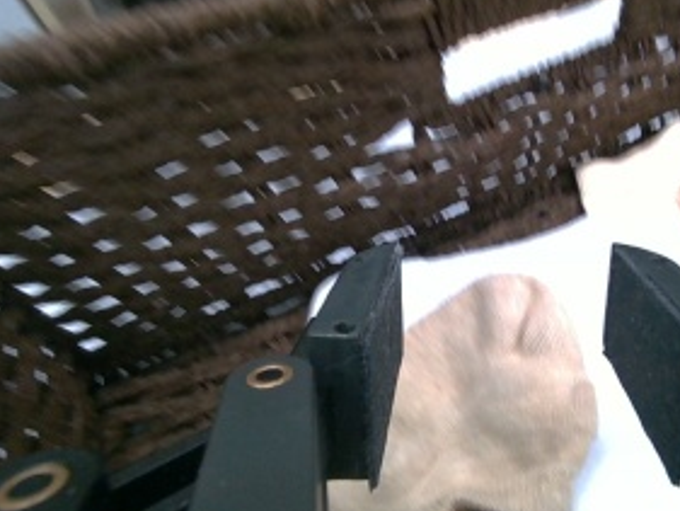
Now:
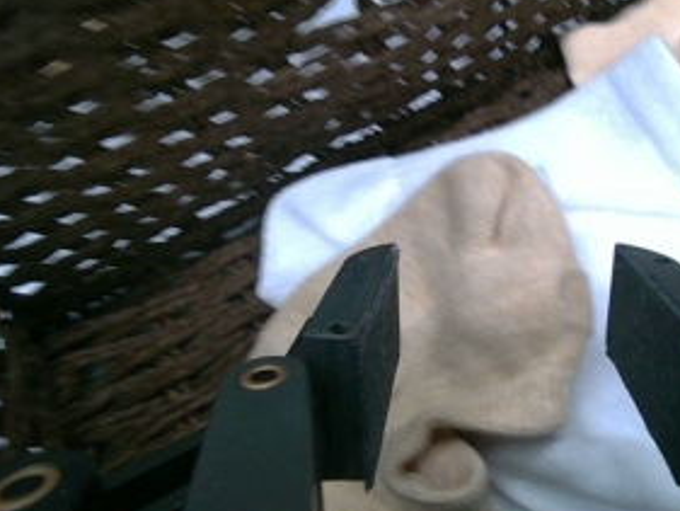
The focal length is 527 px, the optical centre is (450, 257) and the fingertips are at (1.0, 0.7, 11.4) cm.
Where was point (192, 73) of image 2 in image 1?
[274, 179]
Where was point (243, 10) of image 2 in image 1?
[324, 135]
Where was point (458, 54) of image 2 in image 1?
[488, 174]
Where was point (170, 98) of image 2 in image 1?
[251, 197]
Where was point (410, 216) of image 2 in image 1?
[443, 318]
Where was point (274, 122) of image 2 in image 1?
[332, 222]
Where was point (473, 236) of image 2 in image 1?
[499, 342]
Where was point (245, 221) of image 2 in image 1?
[287, 301]
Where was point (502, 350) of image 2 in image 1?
[520, 444]
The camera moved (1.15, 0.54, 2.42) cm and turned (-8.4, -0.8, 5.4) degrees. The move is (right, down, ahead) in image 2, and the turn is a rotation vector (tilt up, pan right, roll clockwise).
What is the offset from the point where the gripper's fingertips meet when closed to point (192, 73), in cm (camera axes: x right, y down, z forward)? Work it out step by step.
Same point in image 1: (274, 179)
Lens distortion: small
Corrected for the turn = (274, 179) rotated by (8.4, 0.8, -5.4) degrees = (266, 116)
Parallax in x = 266 − 192 = 74 px
Pixels from centre = 266 − 450 = -184 px
Depth = (focal length × move right − pixels from centre × move ahead) / parallax = (527 × 1.15 − (-184) × 2.42) / 74 = (606.05 − (-445.28)) / 74 = 1051.33 / 74 = 14.2 cm
Right of the camera = (x − centre x) × depth / focal length = (192 − 450) × 14.2 / 527 = -7.0 cm
Down from the camera = (y − centre y) × depth / focal length = (73 − 257) × 14.2 / 527 = -5.0 cm
Offset = (right, down, depth) − fingertips = (-7.0, -5.0, 14.2) − (1.0, 0.7, 11.4) = (-8.0, -5.7, 2.8) cm
Would the fingertips close on that exact spot? no
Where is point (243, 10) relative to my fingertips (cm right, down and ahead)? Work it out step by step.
Same point in image 1: (324, 135)
Lens distortion: small
Corrected for the turn = (324, 135) rotated by (8.4, 0.8, -5.4) degrees = (311, 64)
Parallax in x = 311 − 243 = 68 px
Pixels from centre = 311 − 450 = -139 px
Depth = (focal length × move right − pixels from centre × move ahead) / parallax = (527 × 1.15 − (-139) × 2.42) / 68 = (606.05 − (-336.38)) / 68 = 942.43 / 68 = 13.9 cm
Right of the camera = (x − centre x) × depth / focal length = (243 − 450) × 13.9 / 527 = -5.5 cm
Down from the camera = (y − centre y) × depth / focal length = (10 − 257) × 13.9 / 527 = -6.5 cm
Offset = (right, down, depth) − fingertips = (-5.5, -6.5, 13.9) − (1.0, 0.7, 11.4) = (-6.5, -7.2, 2.5) cm
Would the fingertips close on that exact spot? no
